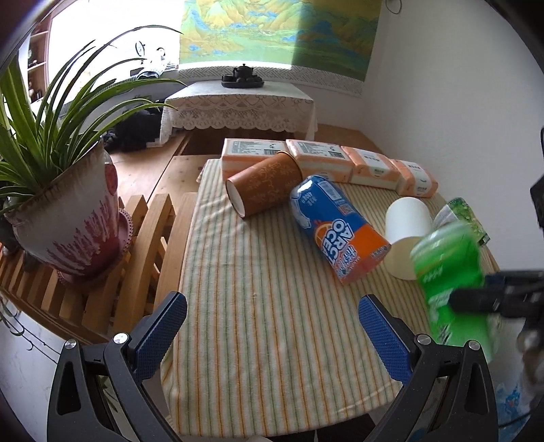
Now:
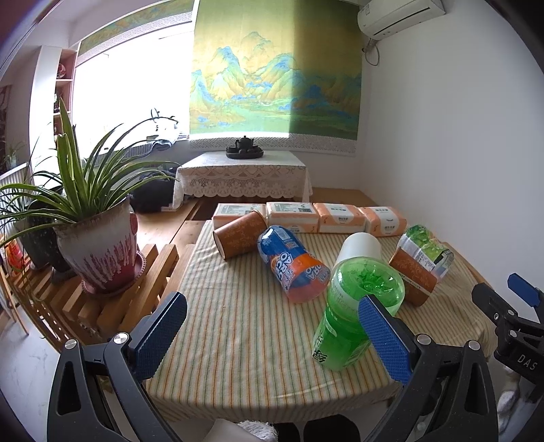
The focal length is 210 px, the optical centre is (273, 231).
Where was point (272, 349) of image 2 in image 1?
[326, 352]
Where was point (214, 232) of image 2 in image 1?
[228, 180]
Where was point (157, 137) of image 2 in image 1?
[142, 69]
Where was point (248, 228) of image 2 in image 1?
[278, 177]
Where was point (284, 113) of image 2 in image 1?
[288, 44]
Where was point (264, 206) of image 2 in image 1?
[285, 144]
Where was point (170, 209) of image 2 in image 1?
[157, 145]
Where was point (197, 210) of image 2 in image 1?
[187, 143]
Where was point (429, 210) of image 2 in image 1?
[437, 168]
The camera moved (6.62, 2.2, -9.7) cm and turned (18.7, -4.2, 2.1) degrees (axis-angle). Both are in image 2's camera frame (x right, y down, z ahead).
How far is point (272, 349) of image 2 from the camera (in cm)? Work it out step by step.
Same point in image 1: (326, 352)
Lens distortion: too large to triangulate
Depth by eye: about 21.6 cm
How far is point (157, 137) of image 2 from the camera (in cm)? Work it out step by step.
Same point in image 1: (142, 69)
Lens distortion: too large to triangulate
Depth by eye: about 153.9 cm
